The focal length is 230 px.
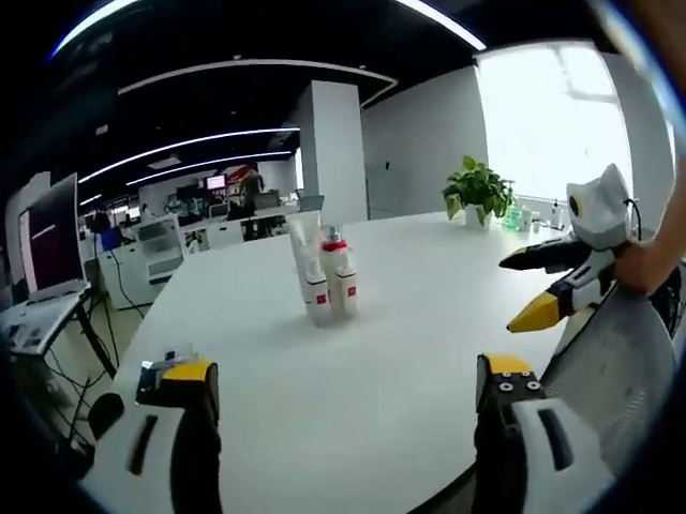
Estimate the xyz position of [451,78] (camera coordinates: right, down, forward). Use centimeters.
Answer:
(133.6, -226.7, 196.5)

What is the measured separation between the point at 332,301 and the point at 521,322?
284 millimetres

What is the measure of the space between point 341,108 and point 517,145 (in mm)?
2271

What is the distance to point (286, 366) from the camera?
10.77 inches

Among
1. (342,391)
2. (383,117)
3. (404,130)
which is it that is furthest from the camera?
(383,117)

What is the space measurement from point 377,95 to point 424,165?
1.64 m

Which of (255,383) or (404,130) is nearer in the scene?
(255,383)

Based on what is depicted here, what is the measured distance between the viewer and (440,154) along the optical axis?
252.3 centimetres

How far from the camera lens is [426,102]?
8.028 ft

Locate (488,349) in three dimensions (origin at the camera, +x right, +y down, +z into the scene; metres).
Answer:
(0.203, 0.133, 0.258)

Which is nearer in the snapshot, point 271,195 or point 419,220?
point 419,220

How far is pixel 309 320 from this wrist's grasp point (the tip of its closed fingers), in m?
0.28

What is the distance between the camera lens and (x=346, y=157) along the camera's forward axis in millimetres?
2843

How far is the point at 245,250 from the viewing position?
902 mm

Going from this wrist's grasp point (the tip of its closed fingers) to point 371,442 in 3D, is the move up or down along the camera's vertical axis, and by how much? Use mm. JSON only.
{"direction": "down", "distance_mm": 129}

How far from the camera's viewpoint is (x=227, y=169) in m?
4.58

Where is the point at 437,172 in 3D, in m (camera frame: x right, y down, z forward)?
(1.184, -1.092, 2.631)

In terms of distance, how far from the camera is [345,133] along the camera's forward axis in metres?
2.75

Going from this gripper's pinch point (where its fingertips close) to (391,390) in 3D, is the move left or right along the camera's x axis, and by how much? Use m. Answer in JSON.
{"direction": "right", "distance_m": 0.055}

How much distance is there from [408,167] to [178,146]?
460.3 centimetres

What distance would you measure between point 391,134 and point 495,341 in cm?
362.1

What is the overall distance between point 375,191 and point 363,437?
3.89 m

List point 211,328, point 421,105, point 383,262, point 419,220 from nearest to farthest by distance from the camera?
1. point 211,328
2. point 383,262
3. point 419,220
4. point 421,105

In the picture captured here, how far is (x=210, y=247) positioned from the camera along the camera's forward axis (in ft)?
6.75

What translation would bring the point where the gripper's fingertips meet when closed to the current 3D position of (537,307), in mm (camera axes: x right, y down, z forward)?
(153, -10, 3)

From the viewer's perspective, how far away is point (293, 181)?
495.4cm

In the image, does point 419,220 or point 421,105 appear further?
point 421,105
